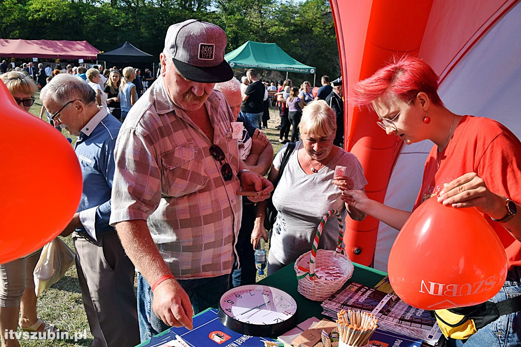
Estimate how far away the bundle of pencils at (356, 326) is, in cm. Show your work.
Edges: (336, 325), (377, 325)
Actual size ≈ 14.5 cm
Apparent size = 377 − 336 = 41 px
Focal length ≈ 420 px
Distance = focal length × actual size ÷ apparent size = 420 × 14.5 ÷ 41 = 148.5 cm
